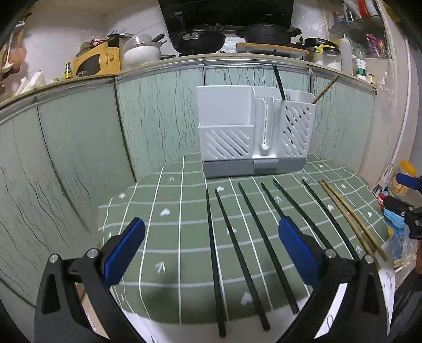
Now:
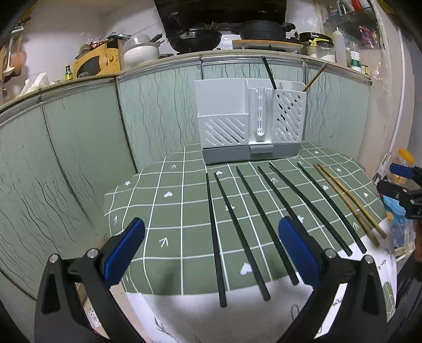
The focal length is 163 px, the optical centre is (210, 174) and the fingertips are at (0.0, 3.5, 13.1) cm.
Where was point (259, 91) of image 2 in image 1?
[266, 100]
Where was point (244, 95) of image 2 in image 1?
[250, 105]
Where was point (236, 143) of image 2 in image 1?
[239, 156]
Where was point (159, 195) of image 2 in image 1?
[155, 212]
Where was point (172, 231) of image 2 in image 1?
[169, 255]
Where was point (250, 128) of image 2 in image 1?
[255, 141]
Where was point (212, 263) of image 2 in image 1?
[212, 292]
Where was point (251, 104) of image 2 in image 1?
[257, 115]
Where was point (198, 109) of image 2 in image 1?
[200, 116]
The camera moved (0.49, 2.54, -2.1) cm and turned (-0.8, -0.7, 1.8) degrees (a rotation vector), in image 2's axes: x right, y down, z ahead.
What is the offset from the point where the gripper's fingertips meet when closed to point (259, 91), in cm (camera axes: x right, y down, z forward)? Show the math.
In image 1: (266, 100)
Lens distortion: too large to triangulate
Estimated depth: about 28.2 cm
Right of the camera: about 9.7 cm
Down from the camera: about -16.6 cm
From the fingertips = (right, down, depth) - fingertips = (9.7, -16.6, 28.2) - (0.0, 3.5, 13.1) = (9.7, -20.1, 15.1) cm
Would the fingertips close on that exact spot? no
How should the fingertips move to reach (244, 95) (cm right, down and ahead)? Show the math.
In image 1: (250, 105)
Lens distortion: too large to triangulate
Estimated depth: about 29.4 cm
Right of the camera: about 6.7 cm
Down from the camera: about -16.0 cm
From the fingertips = (right, down, depth) - fingertips = (6.7, -16.0, 29.4) - (0.0, 3.5, 13.1) = (6.7, -19.5, 16.3) cm
Would the fingertips close on that exact spot? no
